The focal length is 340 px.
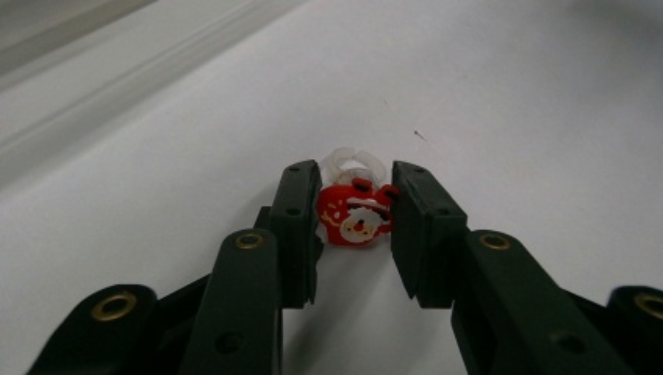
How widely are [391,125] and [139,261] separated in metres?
0.10

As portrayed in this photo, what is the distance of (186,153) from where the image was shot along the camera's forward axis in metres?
0.12

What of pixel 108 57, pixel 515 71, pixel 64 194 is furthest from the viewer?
pixel 515 71

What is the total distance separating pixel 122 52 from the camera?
0.13 m

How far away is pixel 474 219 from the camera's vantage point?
122mm

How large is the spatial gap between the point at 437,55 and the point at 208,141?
0.11m

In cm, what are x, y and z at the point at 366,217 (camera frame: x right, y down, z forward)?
(0.9, 0.8, 8.8)

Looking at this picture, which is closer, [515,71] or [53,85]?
[53,85]

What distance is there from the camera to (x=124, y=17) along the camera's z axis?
0.14 meters

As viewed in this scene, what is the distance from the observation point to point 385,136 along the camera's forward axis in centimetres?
13.1

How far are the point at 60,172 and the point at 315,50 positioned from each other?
103 mm

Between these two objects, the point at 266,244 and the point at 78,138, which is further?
the point at 78,138

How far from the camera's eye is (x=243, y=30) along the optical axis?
0.14 meters

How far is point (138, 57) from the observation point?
0.429 feet

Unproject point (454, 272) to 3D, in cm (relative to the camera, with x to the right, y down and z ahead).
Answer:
(2.8, 1.9, 7.7)

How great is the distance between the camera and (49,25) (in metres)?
0.13

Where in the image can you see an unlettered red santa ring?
(355, 216)

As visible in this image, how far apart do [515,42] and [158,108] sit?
166 millimetres
